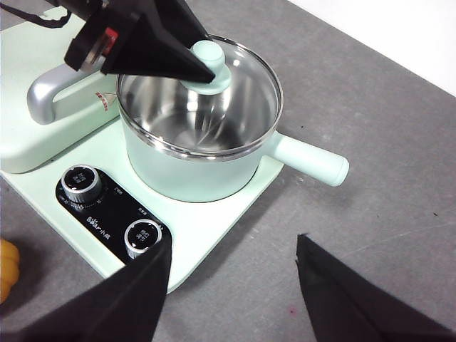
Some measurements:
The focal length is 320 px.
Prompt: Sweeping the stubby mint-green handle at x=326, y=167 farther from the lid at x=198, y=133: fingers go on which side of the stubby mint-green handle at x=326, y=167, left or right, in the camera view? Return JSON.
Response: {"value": "left"}

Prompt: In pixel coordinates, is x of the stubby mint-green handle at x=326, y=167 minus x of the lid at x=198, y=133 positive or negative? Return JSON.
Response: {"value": "positive"}

